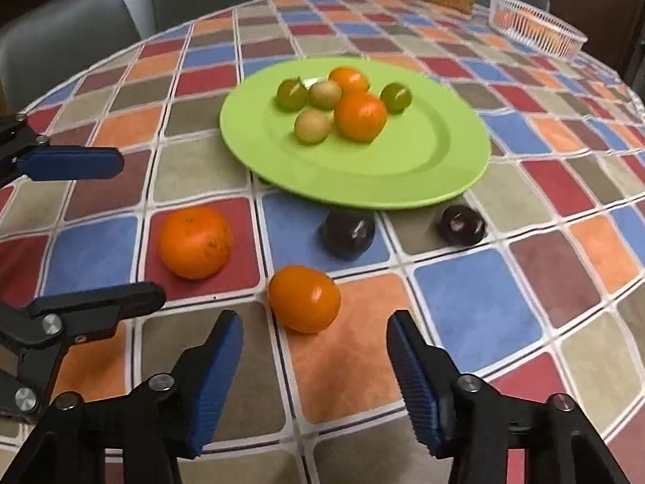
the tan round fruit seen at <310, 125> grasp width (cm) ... 2.6
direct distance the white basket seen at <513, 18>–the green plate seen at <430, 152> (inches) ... 23.8
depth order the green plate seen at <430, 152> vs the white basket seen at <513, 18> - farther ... white basket
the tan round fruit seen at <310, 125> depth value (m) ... 0.231
